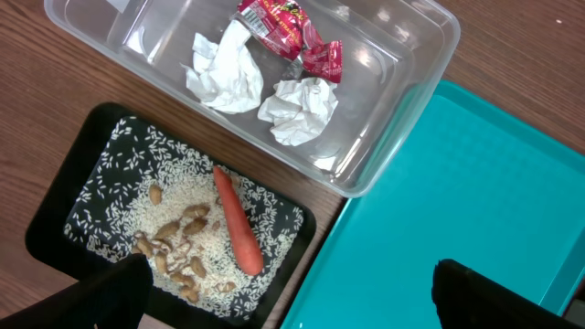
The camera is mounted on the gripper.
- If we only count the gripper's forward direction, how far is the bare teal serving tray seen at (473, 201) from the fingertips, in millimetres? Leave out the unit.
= 240
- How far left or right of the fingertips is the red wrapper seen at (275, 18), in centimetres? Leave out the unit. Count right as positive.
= -2.0
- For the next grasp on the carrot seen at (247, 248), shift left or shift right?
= left
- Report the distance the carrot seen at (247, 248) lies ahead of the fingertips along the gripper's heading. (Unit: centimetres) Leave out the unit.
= 18.4
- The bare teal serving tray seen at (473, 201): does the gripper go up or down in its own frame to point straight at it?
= down
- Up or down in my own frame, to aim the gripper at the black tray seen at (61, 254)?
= down
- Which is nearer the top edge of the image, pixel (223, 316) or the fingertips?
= the fingertips
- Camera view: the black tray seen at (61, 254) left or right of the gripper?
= left
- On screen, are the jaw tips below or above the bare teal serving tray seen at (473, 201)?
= below
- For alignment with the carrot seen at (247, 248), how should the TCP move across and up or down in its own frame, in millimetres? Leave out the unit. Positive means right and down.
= [-51, 154]
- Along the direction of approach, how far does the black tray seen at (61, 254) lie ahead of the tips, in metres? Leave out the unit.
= 0.191
